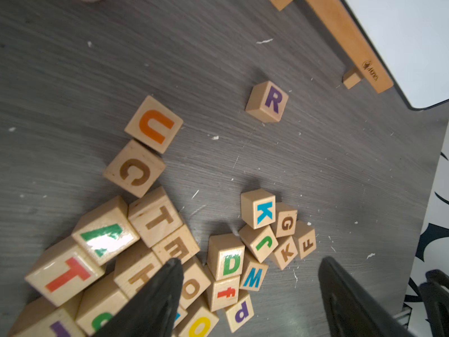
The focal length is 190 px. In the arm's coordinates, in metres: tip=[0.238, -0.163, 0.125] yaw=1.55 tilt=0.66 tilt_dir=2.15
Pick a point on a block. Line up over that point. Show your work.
Block: pixel (65, 270)
Spot straight below the gripper: (187, 206)
Gap right in the image ≈ -0.086 m
Gap up in the image ≈ -0.017 m
Image right, in the arm's axes = (cos(yaw), sin(yaw)) = (cos(1.55), sin(1.55)) = (0.021, 1.000)
Image up, in the arm's axes = (-sin(yaw), cos(yaw)) = (-1.000, 0.021)
Move = gap right × image right + gap up × image up = -0.086 × (0.021, 1.000) + (-0.017) × (-1.000, 0.021) = (0.015, -0.086) m
Target = tip + move = (0.238, -0.163) + (0.015, -0.086) = (0.253, -0.249) m
Length of the move = √(0.015² + (-0.086)²) = 0.087 m
Lined up before the move (within 0.02 m)? 0.087 ≥ 0.02, so no
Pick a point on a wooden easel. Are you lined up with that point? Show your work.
Wooden easel: pixel (368, 69)
Spot straight below the gripper: (187, 206)
Gap right in the image ≈ 0.215 m
Gap up in the image ≈ 0.142 m
Image right, in the arm's axes = (cos(yaw), sin(yaw)) = (cos(1.55), sin(1.55)) = (0.021, 1.000)
Image up, in the arm's axes = (-sin(yaw), cos(yaw)) = (-1.000, 0.021)
Move = gap right × image right + gap up × image up = 0.215 × (0.021, 1.000) + 0.142 × (-1.000, 0.021) = (-0.137, 0.218) m
Target = tip + move = (0.238, -0.163) + (-0.137, 0.218) = (0.101, 0.055) m
Length of the move = √((-0.137)² + 0.218²) = 0.257 m
Lined up (within 0.02 m)? 0.257 ≥ 0.02, so no
